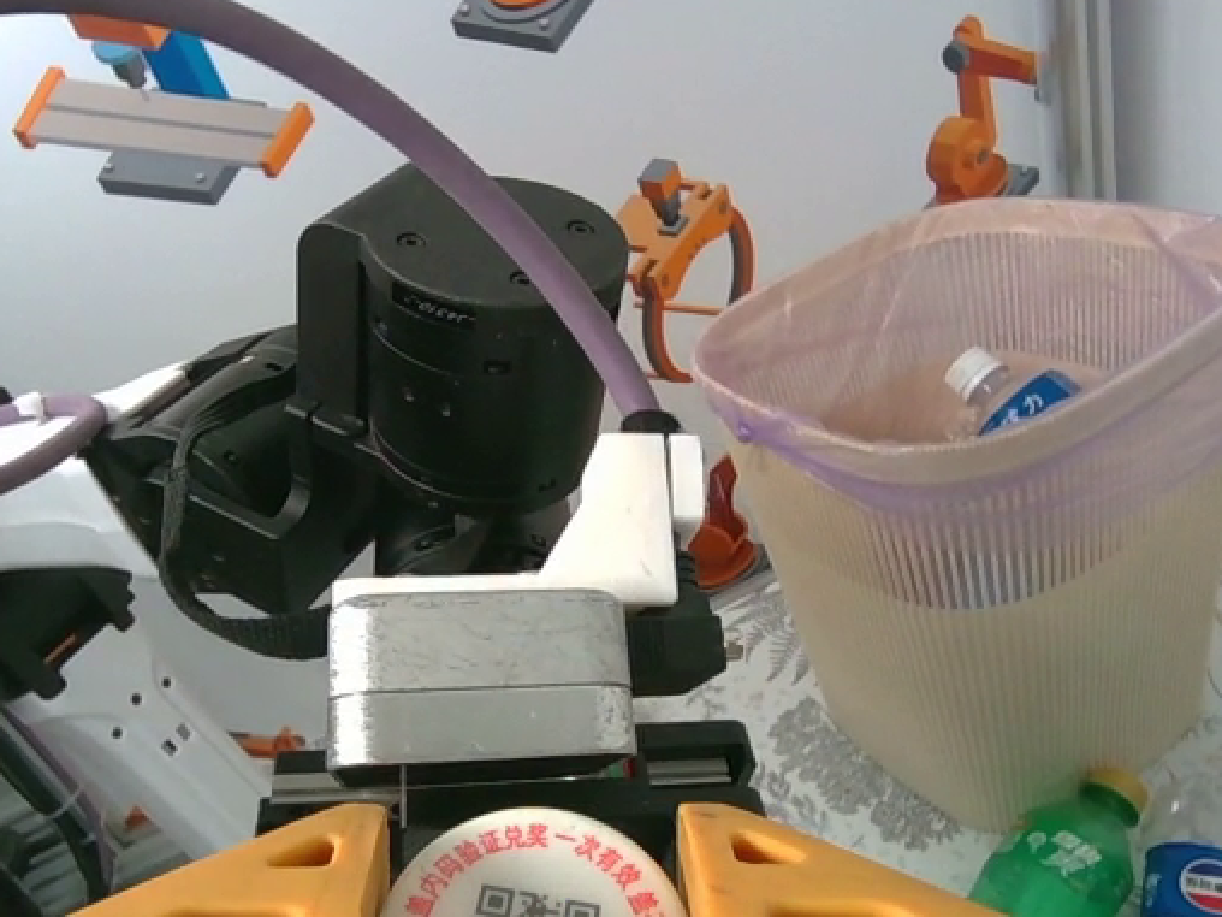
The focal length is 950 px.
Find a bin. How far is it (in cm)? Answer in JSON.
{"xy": [1009, 561], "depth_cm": 44.3}
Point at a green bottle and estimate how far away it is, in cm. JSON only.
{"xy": [1054, 862], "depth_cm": 48.9}
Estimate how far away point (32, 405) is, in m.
0.332
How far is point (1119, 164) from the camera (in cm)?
81.6
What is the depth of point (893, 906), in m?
0.069
